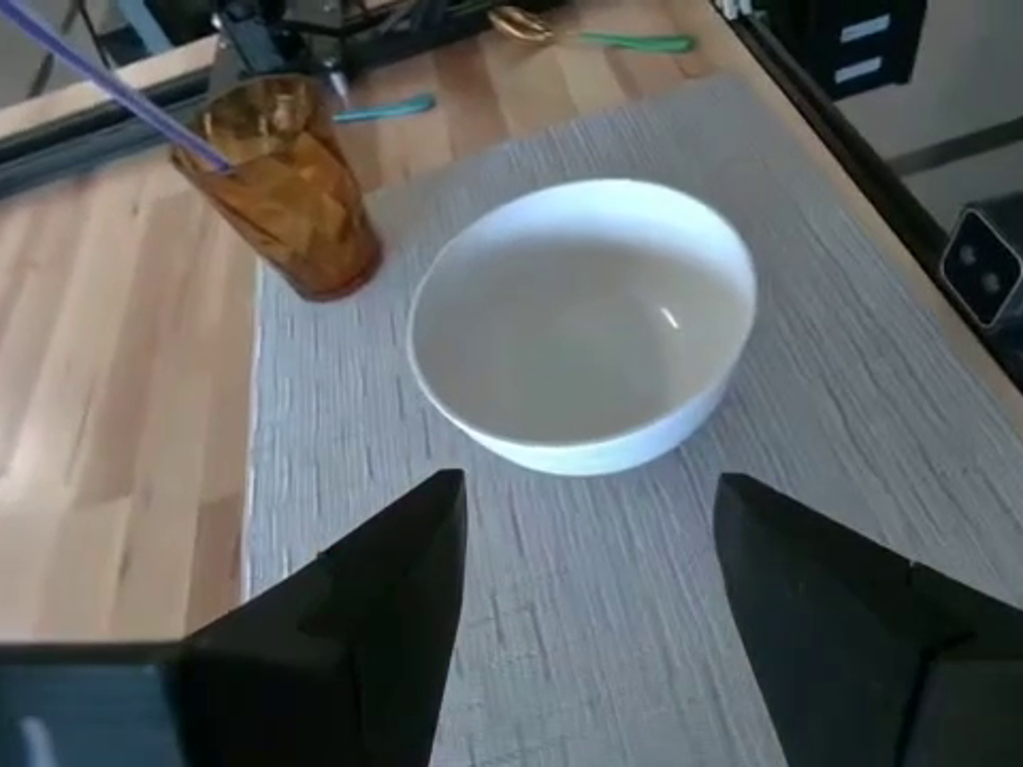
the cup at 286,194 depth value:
36.9cm
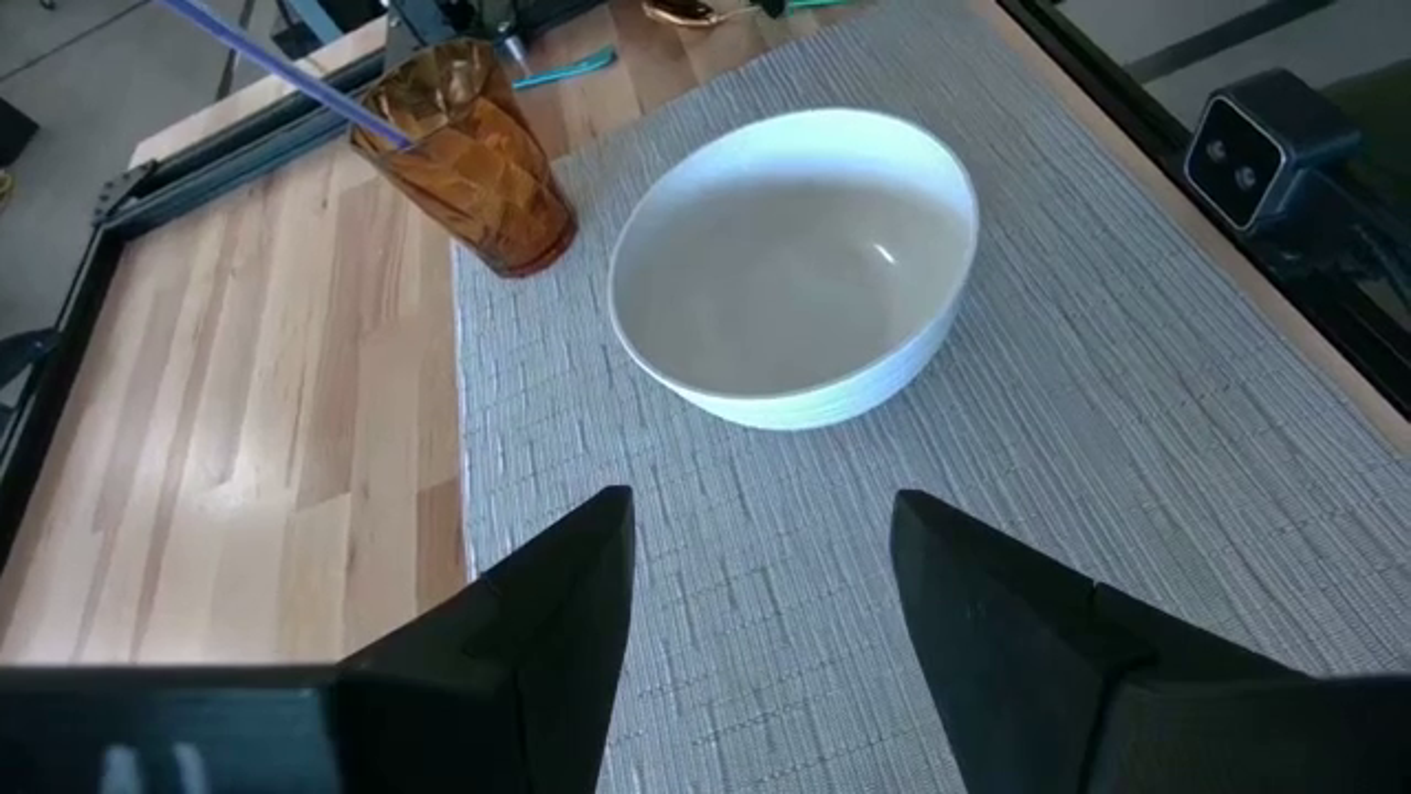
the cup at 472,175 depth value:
36.9cm
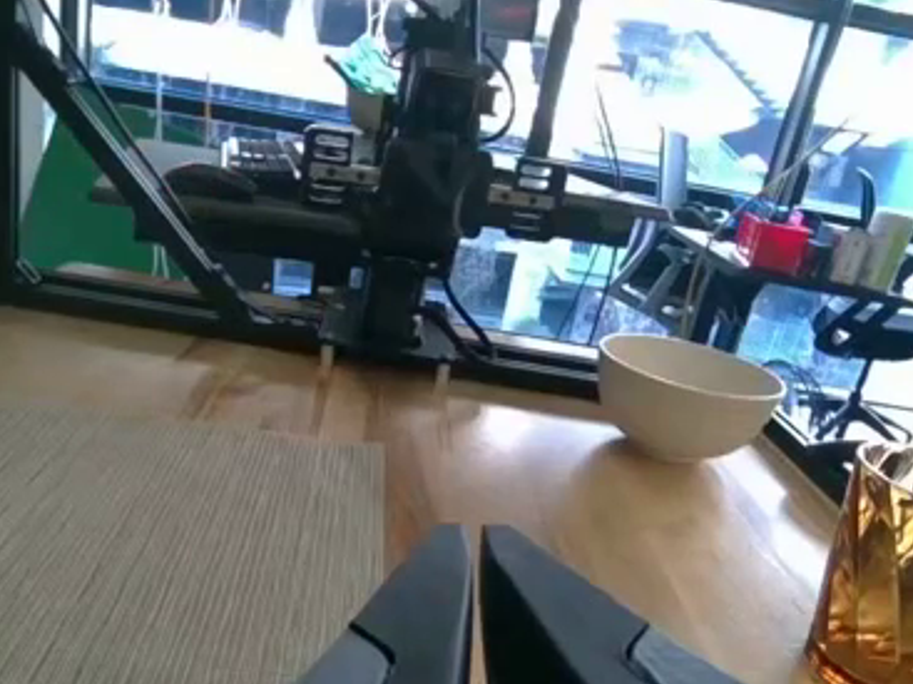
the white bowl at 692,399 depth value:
61.8cm
